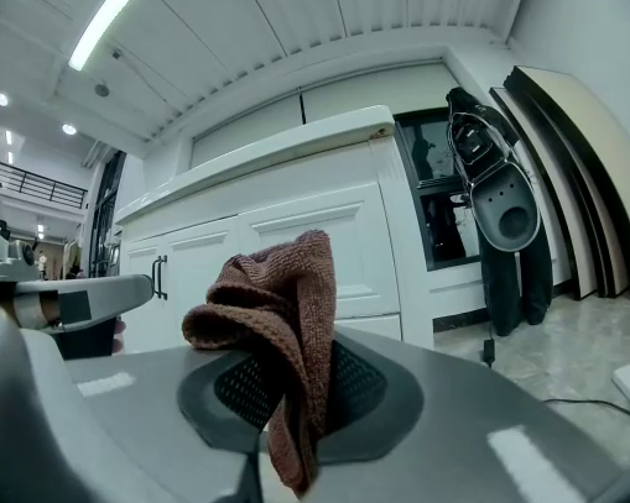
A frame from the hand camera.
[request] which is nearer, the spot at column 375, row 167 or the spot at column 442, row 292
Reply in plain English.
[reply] It's the spot at column 375, row 167.
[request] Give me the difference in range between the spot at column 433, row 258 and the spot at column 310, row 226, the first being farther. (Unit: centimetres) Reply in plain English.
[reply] 102.2 cm.
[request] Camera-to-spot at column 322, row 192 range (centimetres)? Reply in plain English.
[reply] I'd say 33.2 cm.
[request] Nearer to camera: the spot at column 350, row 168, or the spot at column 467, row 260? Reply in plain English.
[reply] Going with the spot at column 350, row 168.
